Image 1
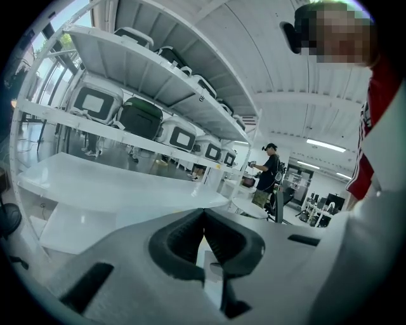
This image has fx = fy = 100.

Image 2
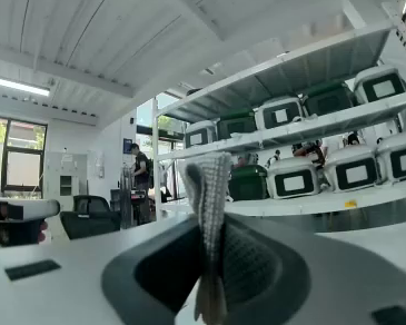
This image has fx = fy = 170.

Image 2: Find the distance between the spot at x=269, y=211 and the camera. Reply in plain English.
From the lens, the spot at x=269, y=211 is about 89.9cm away.
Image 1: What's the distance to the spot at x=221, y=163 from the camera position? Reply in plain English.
Measured from the camera, the spot at x=221, y=163 is 107.3cm away.
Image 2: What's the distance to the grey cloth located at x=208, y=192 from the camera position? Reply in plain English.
From where the picture was taken, the grey cloth located at x=208, y=192 is about 9.4cm away.
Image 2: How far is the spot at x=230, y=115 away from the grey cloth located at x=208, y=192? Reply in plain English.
Measured in 3D, the distance from the spot at x=230, y=115 to the grey cloth located at x=208, y=192 is 115.9cm.
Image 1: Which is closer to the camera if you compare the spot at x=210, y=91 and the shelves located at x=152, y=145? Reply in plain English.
Looking at the spot at x=210, y=91 and the shelves located at x=152, y=145, the camera sits closer to the shelves located at x=152, y=145.
